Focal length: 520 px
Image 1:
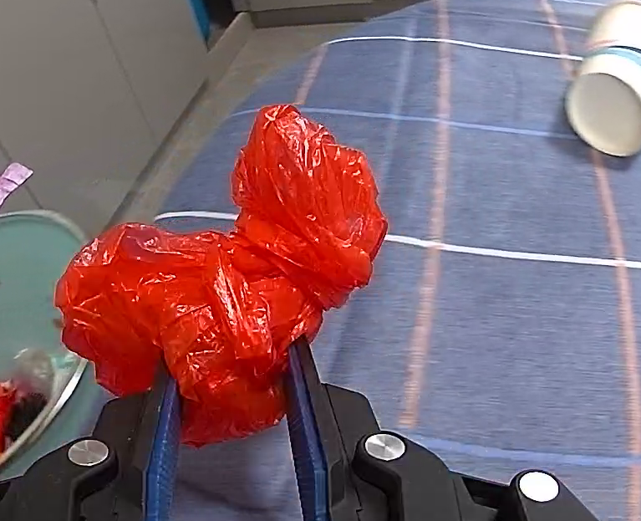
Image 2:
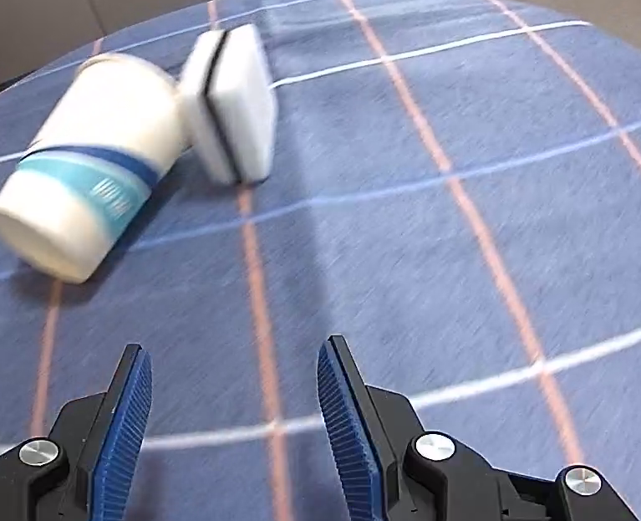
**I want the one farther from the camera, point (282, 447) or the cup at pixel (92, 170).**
cup at pixel (92, 170)

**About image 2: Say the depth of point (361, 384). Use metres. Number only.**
0.104

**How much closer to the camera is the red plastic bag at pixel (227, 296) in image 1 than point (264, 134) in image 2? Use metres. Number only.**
0.124

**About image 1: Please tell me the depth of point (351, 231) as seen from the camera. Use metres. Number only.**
0.119

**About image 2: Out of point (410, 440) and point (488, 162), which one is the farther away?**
point (488, 162)

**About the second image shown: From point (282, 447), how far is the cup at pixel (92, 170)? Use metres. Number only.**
0.125

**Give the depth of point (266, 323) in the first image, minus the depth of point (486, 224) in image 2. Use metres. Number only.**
-0.092

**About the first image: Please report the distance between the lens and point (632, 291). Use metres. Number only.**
0.201

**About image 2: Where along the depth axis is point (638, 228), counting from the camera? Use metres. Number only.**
0.183

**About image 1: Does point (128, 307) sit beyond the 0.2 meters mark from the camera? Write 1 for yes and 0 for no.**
0

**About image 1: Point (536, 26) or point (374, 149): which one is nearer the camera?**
point (374, 149)

